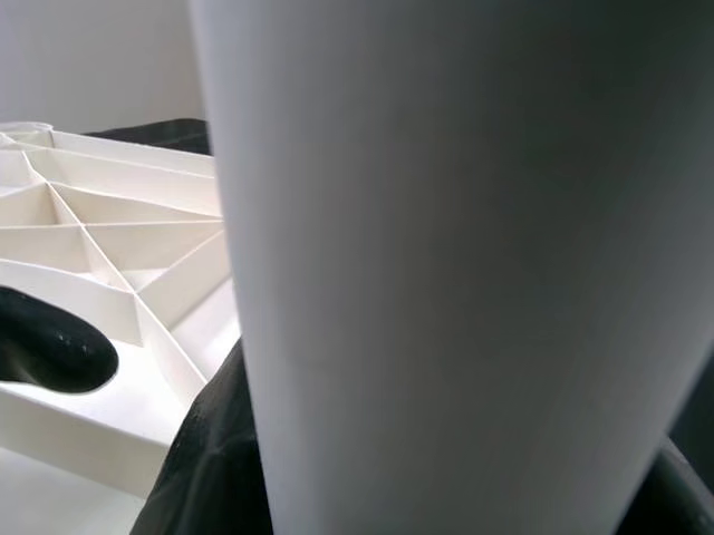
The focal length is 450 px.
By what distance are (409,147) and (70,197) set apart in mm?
442

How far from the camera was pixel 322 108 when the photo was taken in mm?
46

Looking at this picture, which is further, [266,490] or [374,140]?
[266,490]

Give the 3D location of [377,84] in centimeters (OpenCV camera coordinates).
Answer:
(0.2, -1.7, 4.3)

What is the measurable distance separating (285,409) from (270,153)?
3.6cm

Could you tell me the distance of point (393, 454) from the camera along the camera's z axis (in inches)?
2.39

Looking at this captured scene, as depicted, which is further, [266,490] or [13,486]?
[13,486]

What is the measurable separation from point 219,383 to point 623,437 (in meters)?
0.06

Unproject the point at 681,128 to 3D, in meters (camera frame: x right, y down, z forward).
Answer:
(0.032, -0.013, 0.043)

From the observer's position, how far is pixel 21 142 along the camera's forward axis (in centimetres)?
49.0

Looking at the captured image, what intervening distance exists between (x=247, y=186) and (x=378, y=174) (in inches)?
0.70

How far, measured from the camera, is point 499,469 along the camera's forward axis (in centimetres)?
6.0

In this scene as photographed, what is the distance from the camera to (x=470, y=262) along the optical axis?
0.05 meters

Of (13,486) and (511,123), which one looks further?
(13,486)

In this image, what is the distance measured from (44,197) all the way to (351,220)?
0.45 m

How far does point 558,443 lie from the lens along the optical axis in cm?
5.8

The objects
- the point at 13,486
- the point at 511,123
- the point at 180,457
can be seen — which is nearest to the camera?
the point at 511,123

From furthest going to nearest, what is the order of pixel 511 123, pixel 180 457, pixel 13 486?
1. pixel 13 486
2. pixel 180 457
3. pixel 511 123

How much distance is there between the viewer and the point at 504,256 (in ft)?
0.16

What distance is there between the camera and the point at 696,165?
0.148 ft

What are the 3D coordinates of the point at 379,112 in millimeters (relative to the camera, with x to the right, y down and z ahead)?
(2, -15, 44)

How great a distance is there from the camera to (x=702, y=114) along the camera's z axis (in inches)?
1.69
